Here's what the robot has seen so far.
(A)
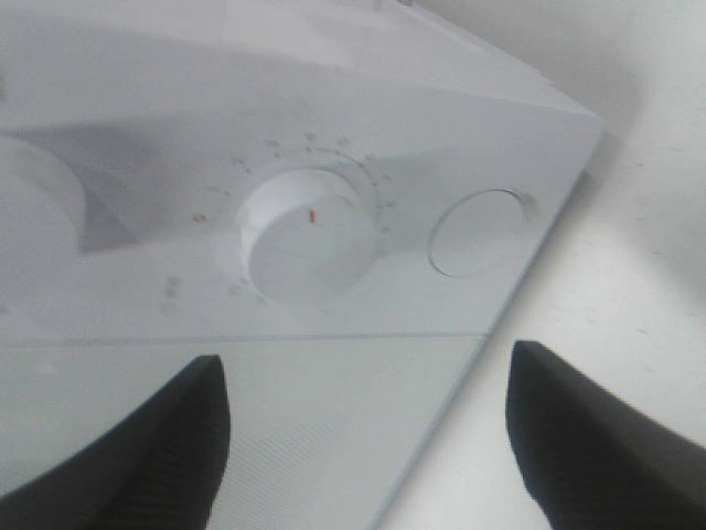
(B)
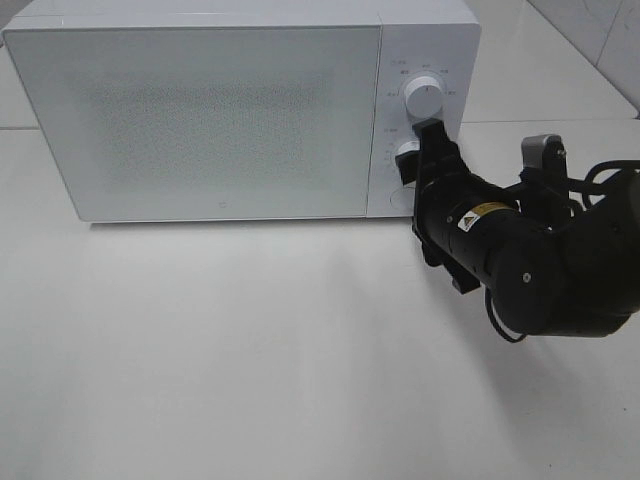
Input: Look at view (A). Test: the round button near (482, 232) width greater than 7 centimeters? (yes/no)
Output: No.
